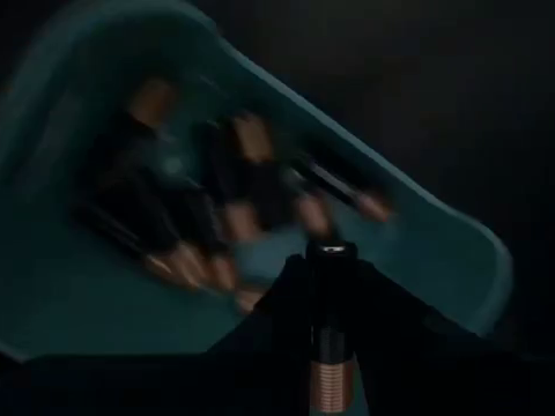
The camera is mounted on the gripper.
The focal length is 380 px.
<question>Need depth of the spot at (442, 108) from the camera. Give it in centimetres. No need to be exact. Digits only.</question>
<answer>17</answer>
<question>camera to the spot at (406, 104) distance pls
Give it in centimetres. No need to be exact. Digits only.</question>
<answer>17</answer>
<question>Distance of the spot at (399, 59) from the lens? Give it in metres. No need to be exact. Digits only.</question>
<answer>0.16</answer>
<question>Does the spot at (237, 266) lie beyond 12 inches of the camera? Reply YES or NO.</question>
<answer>NO</answer>
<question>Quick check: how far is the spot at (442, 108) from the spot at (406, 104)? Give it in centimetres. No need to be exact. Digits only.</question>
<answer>2</answer>
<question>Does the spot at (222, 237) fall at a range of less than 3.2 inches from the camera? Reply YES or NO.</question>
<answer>NO</answer>
